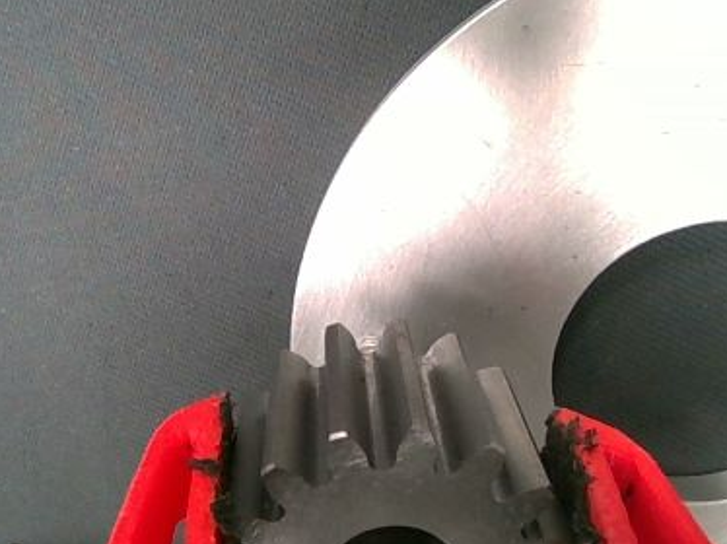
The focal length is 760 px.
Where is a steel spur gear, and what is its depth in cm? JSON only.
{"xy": [395, 504], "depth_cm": 7.9}
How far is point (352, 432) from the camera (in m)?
0.078
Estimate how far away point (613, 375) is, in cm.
13.6
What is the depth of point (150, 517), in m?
0.076
